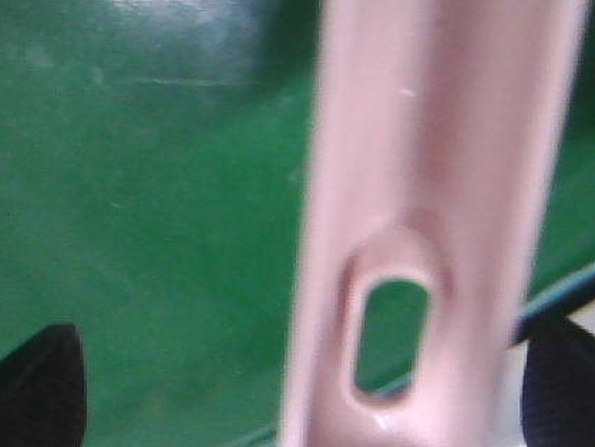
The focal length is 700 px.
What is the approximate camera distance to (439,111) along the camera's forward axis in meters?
0.12

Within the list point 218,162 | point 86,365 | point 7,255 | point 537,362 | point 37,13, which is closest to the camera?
point 537,362

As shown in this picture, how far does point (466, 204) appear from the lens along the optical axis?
0.12 meters

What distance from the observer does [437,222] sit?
0.389ft

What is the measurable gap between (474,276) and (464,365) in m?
0.01

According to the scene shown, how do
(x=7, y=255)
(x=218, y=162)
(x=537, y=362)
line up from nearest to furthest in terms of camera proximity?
(x=537, y=362) < (x=218, y=162) < (x=7, y=255)

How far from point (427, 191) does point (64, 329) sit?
2.45 inches

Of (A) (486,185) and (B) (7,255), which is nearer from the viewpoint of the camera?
(A) (486,185)

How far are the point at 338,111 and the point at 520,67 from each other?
0.110 ft

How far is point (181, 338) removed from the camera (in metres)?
0.24

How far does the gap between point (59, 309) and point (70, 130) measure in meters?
0.07

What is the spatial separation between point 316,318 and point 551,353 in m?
0.04

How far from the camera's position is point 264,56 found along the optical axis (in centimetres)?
17.0

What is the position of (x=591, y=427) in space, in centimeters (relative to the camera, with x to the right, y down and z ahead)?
(4.1, 2.8, 9.8)

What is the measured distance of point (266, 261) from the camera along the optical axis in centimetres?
21.1

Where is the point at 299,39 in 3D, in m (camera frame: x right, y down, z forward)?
(0.000, -0.044, 0.165)

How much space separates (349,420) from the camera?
11.4 cm

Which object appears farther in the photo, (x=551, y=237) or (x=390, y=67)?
(x=551, y=237)

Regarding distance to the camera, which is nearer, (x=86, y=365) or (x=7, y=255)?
(x=7, y=255)

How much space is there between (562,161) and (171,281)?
12.1cm

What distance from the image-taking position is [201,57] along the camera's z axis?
0.566 ft

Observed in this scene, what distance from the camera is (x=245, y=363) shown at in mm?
242

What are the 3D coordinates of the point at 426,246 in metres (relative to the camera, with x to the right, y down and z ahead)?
(0.022, 0.004, 0.119)
